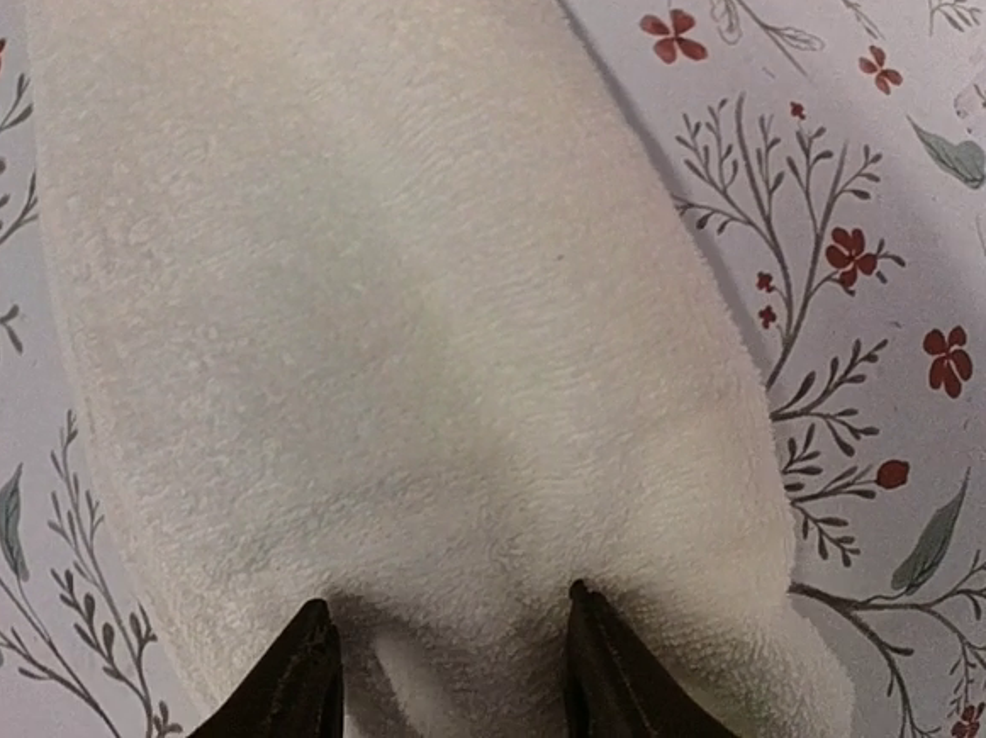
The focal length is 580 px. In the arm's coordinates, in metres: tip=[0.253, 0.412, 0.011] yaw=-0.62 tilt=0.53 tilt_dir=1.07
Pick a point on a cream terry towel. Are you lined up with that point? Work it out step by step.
Cream terry towel: pixel (411, 365)
Spot straight below the gripper: (455, 615)
Error right in the picture ~ -0.007 m
Error up in the picture ~ 0.046 m
Picture right, in the arm's axes = (cos(yaw), sin(yaw)) = (cos(-0.62), sin(-0.62)) = (0.814, -0.581)
Picture up, in the arm's axes = (-sin(yaw), cos(yaw)) = (0.581, 0.814)
Move = error right * picture right + error up * picture up = -0.007 * (0.814, -0.581) + 0.046 * (0.581, 0.814) = (0.021, 0.042) m
Target = tip + move = (0.253, 0.412) + (0.021, 0.042) = (0.274, 0.454) m
Distance to move = sqrt(0.021**2 + 0.042**2) = 0.047 m
Lined up (within 0.02 m)? 0.047 >= 0.02, so no
